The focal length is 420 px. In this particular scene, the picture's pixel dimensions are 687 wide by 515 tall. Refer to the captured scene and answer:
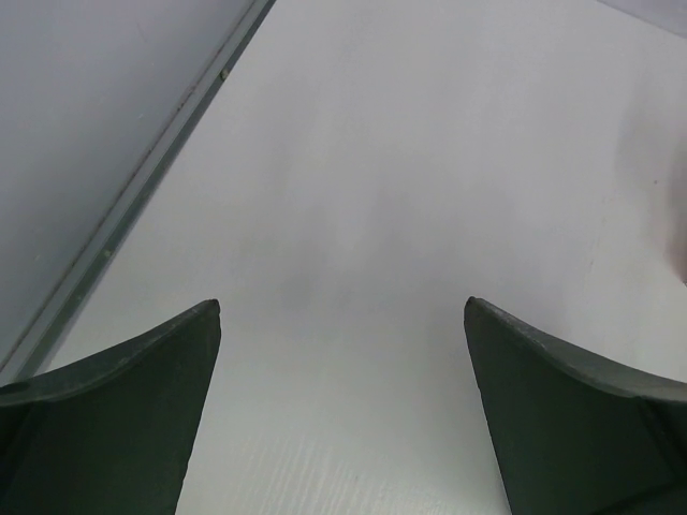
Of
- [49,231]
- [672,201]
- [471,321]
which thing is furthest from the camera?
[672,201]

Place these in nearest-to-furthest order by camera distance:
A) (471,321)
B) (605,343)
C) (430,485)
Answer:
(471,321) → (430,485) → (605,343)

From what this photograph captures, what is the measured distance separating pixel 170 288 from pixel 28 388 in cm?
18.2

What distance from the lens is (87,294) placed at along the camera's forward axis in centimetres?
24.3

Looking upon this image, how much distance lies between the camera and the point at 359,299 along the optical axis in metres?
0.27

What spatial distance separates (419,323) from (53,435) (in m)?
0.22

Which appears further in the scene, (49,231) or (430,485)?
(49,231)

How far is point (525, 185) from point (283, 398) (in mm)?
231

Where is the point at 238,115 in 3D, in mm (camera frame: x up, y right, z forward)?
(103, -77, 296)

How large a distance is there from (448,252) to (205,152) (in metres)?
0.18

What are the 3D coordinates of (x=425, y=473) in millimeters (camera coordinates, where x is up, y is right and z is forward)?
(-122, 45, 238)

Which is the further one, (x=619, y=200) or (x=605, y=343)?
(x=619, y=200)

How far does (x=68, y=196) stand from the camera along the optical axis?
0.27m

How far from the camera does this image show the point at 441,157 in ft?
1.02

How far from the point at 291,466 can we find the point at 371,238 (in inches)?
5.73

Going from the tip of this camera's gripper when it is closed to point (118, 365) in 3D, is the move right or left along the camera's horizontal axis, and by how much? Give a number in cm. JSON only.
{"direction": "left", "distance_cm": 4.7}

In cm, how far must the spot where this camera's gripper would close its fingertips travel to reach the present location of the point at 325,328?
11.0

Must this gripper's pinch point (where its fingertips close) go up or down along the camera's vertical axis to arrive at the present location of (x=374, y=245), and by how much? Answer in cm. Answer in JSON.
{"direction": "up", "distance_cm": 2.8}

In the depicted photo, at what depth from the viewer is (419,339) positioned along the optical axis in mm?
263

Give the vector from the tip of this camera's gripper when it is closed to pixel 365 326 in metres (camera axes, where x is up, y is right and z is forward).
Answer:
(-0.023, 0.013, 0.111)

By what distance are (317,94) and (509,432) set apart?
10.68 inches

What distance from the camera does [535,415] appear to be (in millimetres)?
96

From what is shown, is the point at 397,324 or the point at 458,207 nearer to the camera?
the point at 397,324

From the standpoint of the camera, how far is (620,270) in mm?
303

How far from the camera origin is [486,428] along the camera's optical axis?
0.25 metres

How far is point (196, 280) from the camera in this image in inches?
10.02

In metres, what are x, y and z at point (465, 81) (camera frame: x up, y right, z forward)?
(0.147, 0.096, 0.339)
